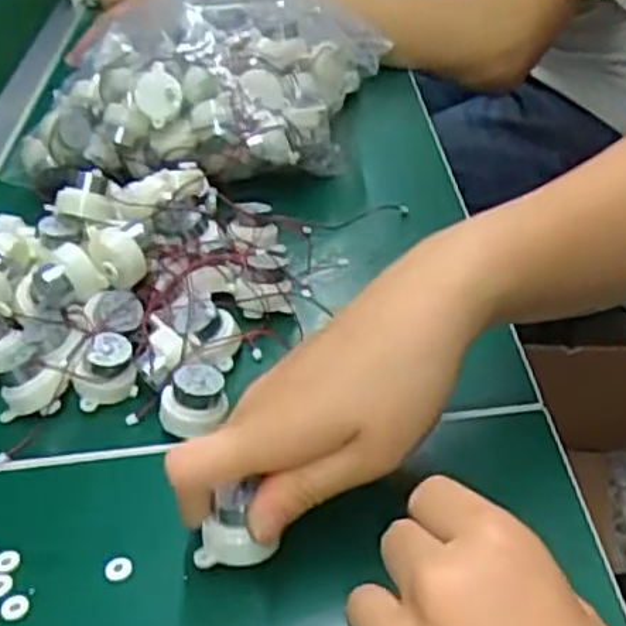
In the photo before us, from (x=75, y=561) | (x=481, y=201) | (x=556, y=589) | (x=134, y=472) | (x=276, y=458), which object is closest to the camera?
(x=556, y=589)

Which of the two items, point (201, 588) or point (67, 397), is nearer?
point (201, 588)

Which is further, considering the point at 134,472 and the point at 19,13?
the point at 19,13

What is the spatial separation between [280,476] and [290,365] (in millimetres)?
46

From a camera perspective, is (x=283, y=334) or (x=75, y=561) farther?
(x=283, y=334)

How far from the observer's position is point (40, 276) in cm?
44.7

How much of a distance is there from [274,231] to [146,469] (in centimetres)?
19.5

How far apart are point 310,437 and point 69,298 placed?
192 mm

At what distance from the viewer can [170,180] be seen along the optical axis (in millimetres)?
517

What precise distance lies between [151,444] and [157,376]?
0.04 m

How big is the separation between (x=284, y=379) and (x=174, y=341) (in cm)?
10.6

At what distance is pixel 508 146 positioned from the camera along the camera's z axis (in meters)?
0.97

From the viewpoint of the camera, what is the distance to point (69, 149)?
0.60m

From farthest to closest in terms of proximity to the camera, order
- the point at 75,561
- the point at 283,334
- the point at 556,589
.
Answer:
1. the point at 283,334
2. the point at 75,561
3. the point at 556,589

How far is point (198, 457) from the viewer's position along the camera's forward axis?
1.057 feet

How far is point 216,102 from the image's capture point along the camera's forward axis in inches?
22.57

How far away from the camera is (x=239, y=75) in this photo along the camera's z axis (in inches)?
22.56

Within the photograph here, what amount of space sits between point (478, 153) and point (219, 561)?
730 millimetres

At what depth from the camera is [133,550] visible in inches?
14.15

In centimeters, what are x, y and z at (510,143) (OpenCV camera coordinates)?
(22.3, -19.1, 96.8)

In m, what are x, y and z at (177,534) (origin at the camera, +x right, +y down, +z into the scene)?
(-0.058, 0.095, 0.360)

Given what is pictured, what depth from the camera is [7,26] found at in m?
1.07

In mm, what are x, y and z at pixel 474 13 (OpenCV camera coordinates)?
(139, -259, 749)
